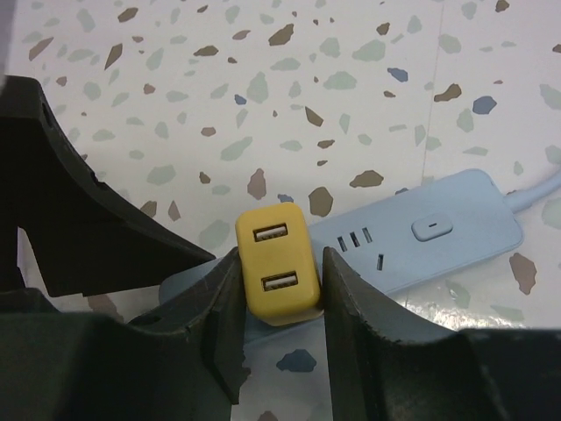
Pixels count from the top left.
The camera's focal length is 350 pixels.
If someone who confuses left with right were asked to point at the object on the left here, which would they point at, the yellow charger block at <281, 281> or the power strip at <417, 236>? the power strip
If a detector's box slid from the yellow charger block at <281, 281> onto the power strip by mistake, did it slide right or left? right
